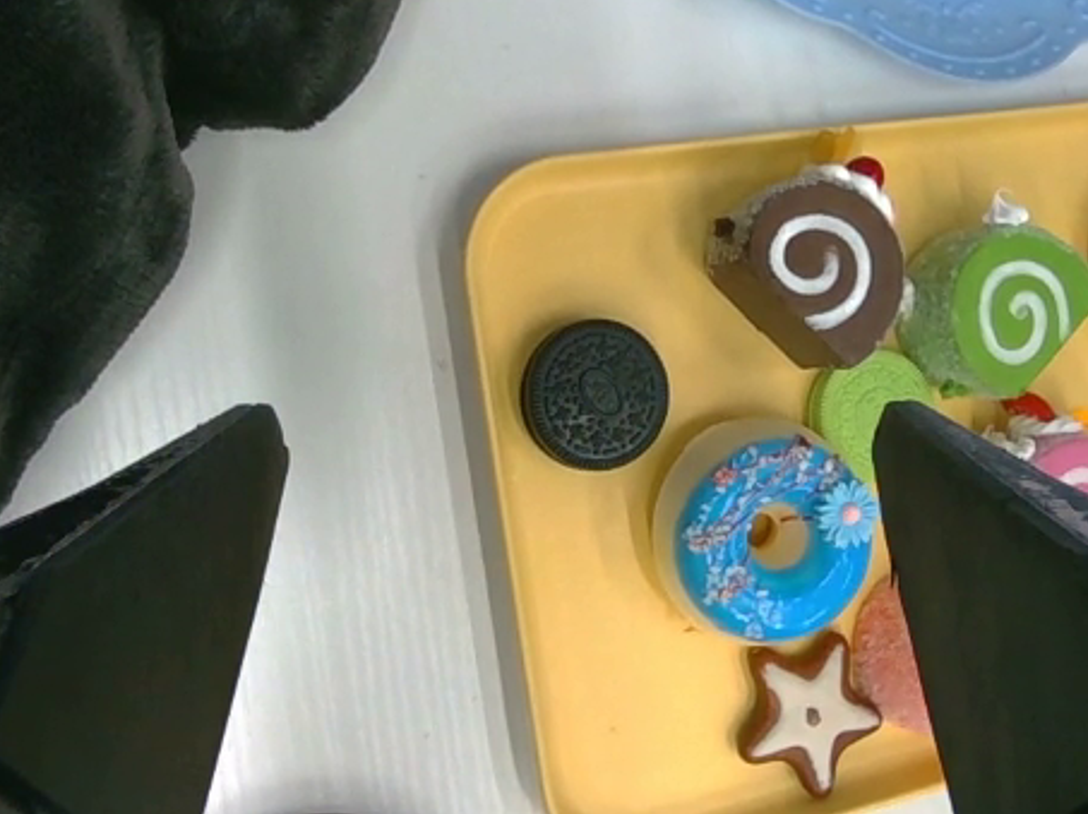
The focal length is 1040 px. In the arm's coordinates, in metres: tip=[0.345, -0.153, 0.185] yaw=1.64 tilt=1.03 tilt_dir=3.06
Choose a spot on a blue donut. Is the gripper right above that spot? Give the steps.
Blue donut: pixel (767, 603)
Going straight down, the gripper lands at: (441, 424)
Error right in the picture ≈ 0.093 m
Error up in the picture ≈ -0.054 m
Picture right, in the arm's axes = (cos(yaw), sin(yaw)) = (cos(1.64), sin(1.64)) = (-0.069, 0.998)
Picture up, in the arm's axes = (-sin(yaw), cos(yaw)) = (-0.998, -0.069)
Move = error right × picture right + error up × picture up = 0.093 × (-0.069, 0.998) + (-0.054) × (-0.998, -0.069) = (0.047, 0.097) m
New position = tip + move = (0.345, -0.153) + (0.047, 0.097) = (0.392, -0.056) m
Length of the move = √(0.047² + 0.097²) = 0.108 m
Lined up (within 0.02 m)? 0.108 ≥ 0.02, so no
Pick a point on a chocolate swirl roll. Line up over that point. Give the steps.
Chocolate swirl roll: pixel (803, 255)
Going straight down, the gripper lands at: (441, 424)
Error right in the picture ≈ 0.105 m
Error up in the picture ≈ 0.050 m
Picture right, in the arm's axes = (cos(yaw), sin(yaw)) = (cos(1.64), sin(1.64)) = (-0.069, 0.998)
Picture up, in the arm's axes = (-sin(yaw), cos(yaw)) = (-0.998, -0.069)
Move = error right × picture right + error up × picture up = 0.105 × (-0.069, 0.998) + 0.050 × (-0.998, -0.069) = (-0.057, 0.101) m
New position = tip + move = (0.345, -0.153) + (-0.057, 0.101) = (0.288, -0.052) m
Length of the move = √((-0.057)² + 0.101²) = 0.116 m
Lined up before moving (within 0.02 m)? 0.116 ≥ 0.02, so no
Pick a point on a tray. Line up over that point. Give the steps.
Tray: pixel (584, 241)
Going straight down, the gripper lands at: (441, 424)
Error right in the picture ≈ 0.044 m
Error up in the picture ≈ 0.058 m
Picture right, in the arm's axes = (cos(yaw), sin(yaw)) = (cos(1.64), sin(1.64)) = (-0.069, 0.998)
Picture up, in the arm's axes = (-sin(yaw), cos(yaw)) = (-0.998, -0.069)
Move = error right × picture right + error up × picture up = 0.044 × (-0.069, 0.998) + 0.058 × (-0.998, -0.069) = (-0.061, 0.040) m
New position = tip + move = (0.345, -0.153) + (-0.061, 0.040) = (0.284, -0.113) m
Length of the move = √((-0.061)² + 0.040²) = 0.073 m
Lined up before moving (within 0.02 m)? 0.073 ≥ 0.02, so no
